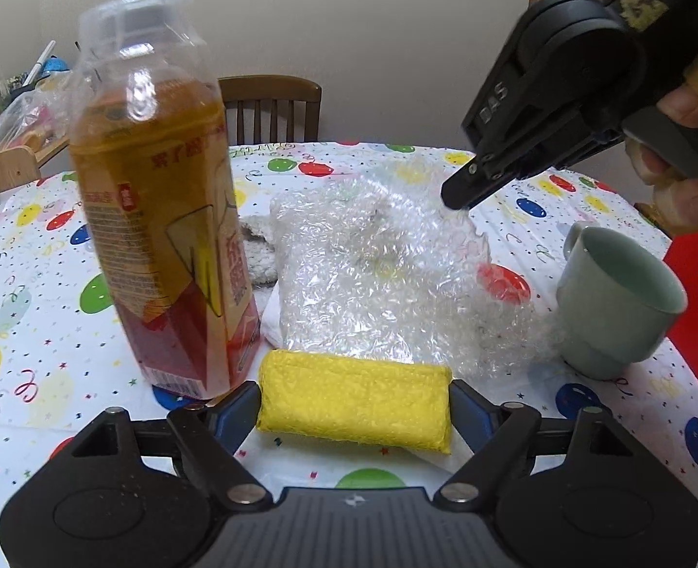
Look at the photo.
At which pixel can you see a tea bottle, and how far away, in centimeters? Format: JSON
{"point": [159, 208], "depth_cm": 11.0}
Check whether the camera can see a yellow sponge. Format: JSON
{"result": true}
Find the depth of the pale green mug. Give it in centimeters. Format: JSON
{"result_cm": 16.0}
